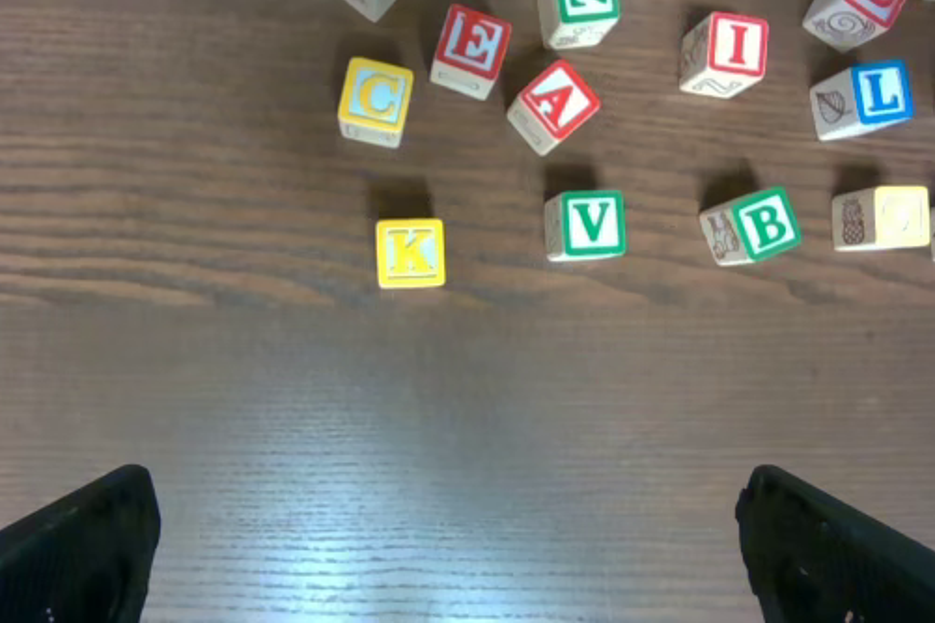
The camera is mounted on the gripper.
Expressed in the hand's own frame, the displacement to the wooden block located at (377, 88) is 3 cm to the left, 3 cm up and 22 cm forward.
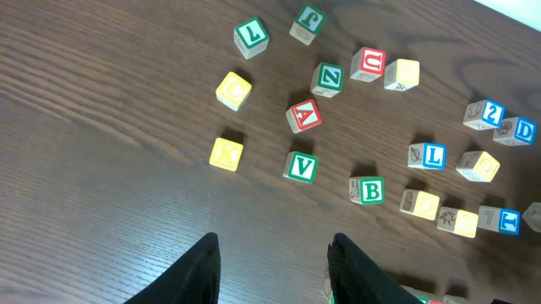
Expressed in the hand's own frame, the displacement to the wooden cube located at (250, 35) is 2 cm to the left, 6 cm up and 26 cm forward.
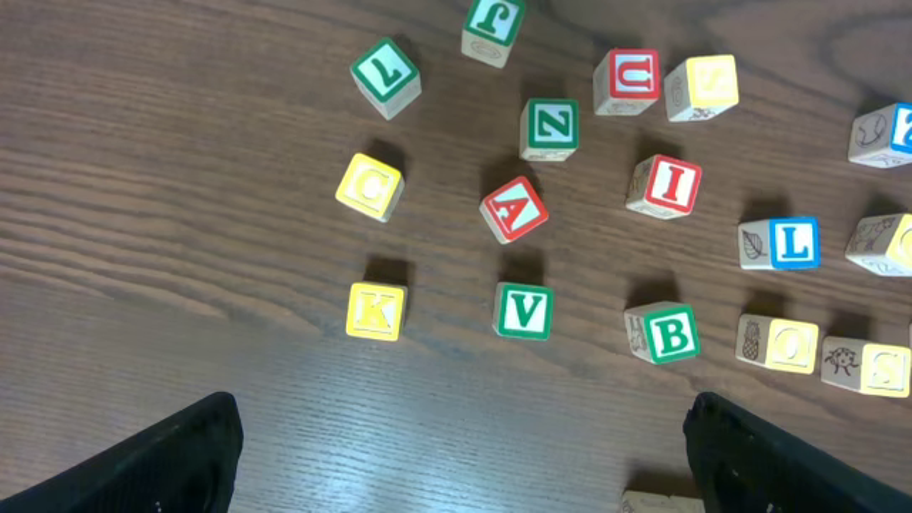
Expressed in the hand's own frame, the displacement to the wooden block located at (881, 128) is 26 cm to the right, 2 cm up and 22 cm forward.
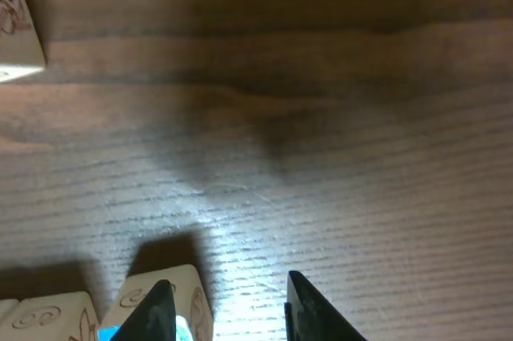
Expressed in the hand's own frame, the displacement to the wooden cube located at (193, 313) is 1 cm to the left, 2 cm down and 2 cm forward.
